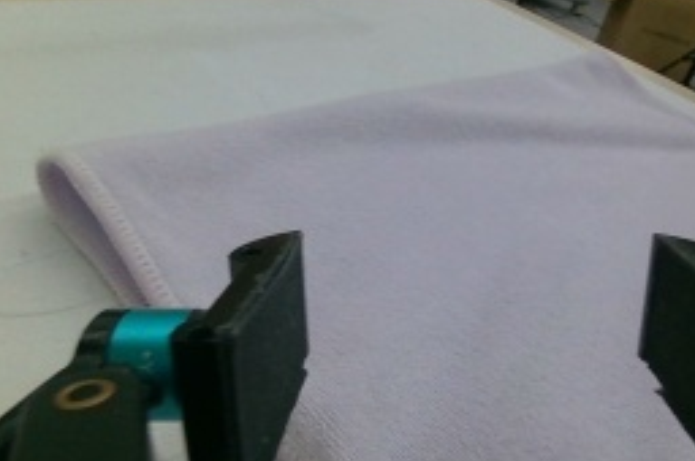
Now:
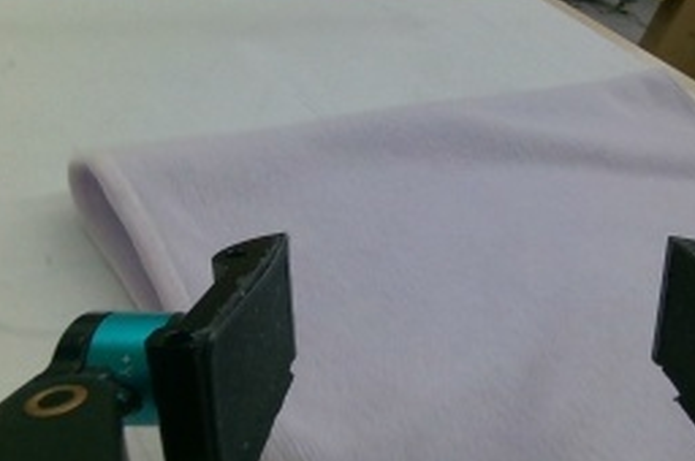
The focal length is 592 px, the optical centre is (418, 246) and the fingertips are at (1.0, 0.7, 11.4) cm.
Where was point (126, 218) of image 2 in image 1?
[94, 204]
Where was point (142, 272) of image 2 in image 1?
[113, 253]
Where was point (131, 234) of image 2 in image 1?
[100, 219]
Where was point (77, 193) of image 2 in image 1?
[46, 191]
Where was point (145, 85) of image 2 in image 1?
[104, 94]
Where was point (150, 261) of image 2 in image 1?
[120, 242]
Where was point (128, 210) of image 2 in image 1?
[96, 197]
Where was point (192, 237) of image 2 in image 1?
[158, 219]
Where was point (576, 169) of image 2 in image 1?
[524, 144]
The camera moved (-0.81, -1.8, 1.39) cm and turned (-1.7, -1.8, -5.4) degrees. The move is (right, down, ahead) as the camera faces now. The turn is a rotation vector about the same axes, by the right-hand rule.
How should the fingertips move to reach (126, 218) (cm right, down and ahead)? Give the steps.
Match in image 1: (94, 204)
Lens distortion: small
Without the rotation = (94, 204) rotated by (1.7, 1.8, 5.4) degrees = (123, 158)
Shift in y = 158 - 218 = -60 px
Pixels from centre = 158 - 246 = -88 px
Depth = (focal length * move down - pixels from centre * move ahead) / shift = (592 * (-1.8) - (-88) * 1.39) / (-60) = (-1065.6 - (-122.32)) / (-60) = -943.28 / (-60) = 15.7 cm
Right of the camera = (x - centre x) * depth / focal length = (126 - 418) * 15.7 / 592 = -7.7 cm
Down from the camera = (y - centre y) * depth / focal length = (218 - 246) * 15.7 / 592 = -0.7 cm
Offset = (right, down, depth) - fingertips = (-7.7, -0.7, 15.7) - (1.0, 0.7, 11.4) = (-8.7, -1.4, 4.3) cm
Would closing now pinch that exact spot? no
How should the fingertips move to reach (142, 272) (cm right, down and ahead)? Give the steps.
Match in image 1: (113, 253)
Lens distortion: small
Without the rotation = (113, 253) rotated by (1.7, 1.8, 5.4) degrees = (137, 208)
Shift in y = 208 - 272 = -64 px
Pixels from centre = 208 - 246 = -38 px
Depth = (focal length * move down - pixels from centre * move ahead) / shift = (592 * (-1.8) - (-38) * 1.39) / (-64) = (-1065.6 - (-52.82)) / (-64) = -1012.78 / (-64) = 15.8 cm
Right of the camera = (x - centre x) * depth / focal length = (142 - 418) * 15.8 / 592 = -7.4 cm
Down from the camera = (y - centre y) * depth / focal length = (272 - 246) * 15.8 / 592 = 0.7 cm
Offset = (right, down, depth) - fingertips = (-7.4, 0.7, 15.8) - (1.0, 0.7, 11.4) = (-8.4, 0.0, 4.4) cm
Would closing now pinch that exact spot? no
